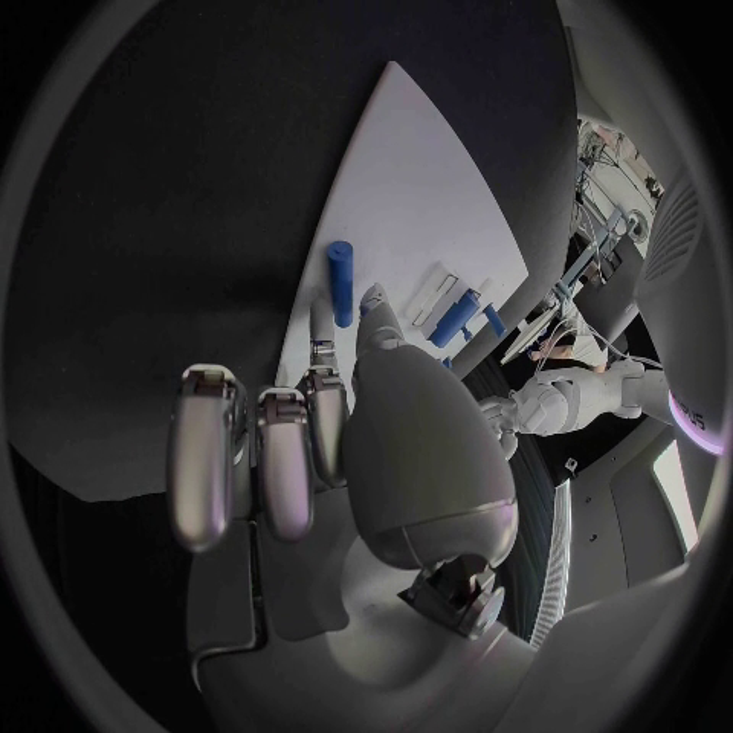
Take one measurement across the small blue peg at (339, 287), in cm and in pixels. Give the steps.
Actual size ~ 4.8 cm
Edges: (339, 242), (339, 327)
Size in pixels = 327 - 242 = 85 px
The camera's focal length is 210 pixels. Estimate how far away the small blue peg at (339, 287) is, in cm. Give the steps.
Distance = focal length * actual size / size in pixels = 210 * 4.8 / 85 = 11.9 cm
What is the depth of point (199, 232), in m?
0.069
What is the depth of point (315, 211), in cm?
9.3
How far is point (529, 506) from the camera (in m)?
1.391
